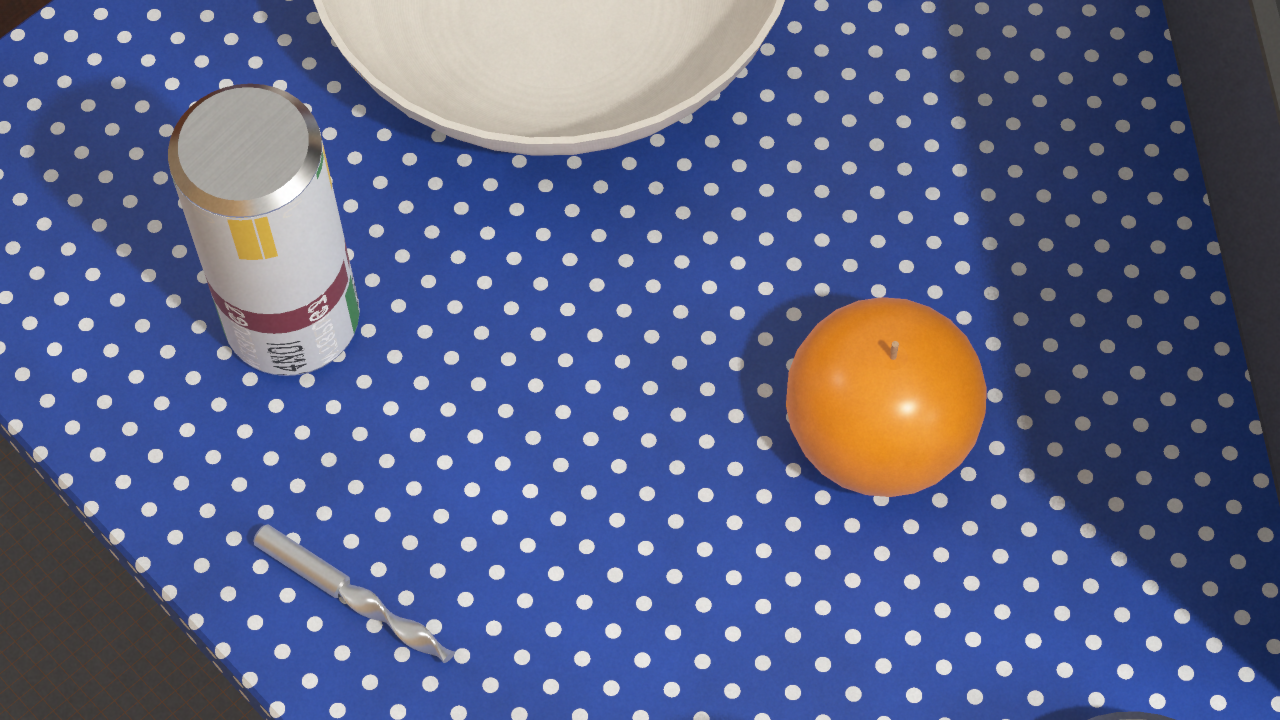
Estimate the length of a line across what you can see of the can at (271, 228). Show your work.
Physical span ≈ 5.1 cm
Edge pixels: (196, 247), (338, 212)
Span in the image = √((338 − 196)² + (247 − 212)²) = 146 px
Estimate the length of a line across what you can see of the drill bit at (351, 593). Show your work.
Physical span ≈ 8.8 cm
Edge pixels: (257, 532), (450, 658)
Span in the image = √((450 − 257)² + (658 − 532)²) = 230 px
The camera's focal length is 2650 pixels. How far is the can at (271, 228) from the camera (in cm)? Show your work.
Depth = focal length × physical span ÷ span in the image = 2650 × 5.1 ÷ 146 = 92.6 cm
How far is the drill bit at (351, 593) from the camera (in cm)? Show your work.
Depth = focal length × physical span ÷ span in the image = 2650 × 8.8 ÷ 230 = 101.4 cm
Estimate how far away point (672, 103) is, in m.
1.045
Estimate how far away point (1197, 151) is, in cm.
105.6
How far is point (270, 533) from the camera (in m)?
0.980
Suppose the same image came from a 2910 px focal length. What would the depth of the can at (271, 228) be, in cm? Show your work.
Depth = focal length × physical span ÷ span in the image = 2910 × 5.1 ÷ 146 = 101.7 cm
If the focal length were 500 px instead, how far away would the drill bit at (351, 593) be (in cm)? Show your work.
Depth = focal length × physical span ÷ span in the image = 500 × 8.8 ÷ 230 = 19.1 cm
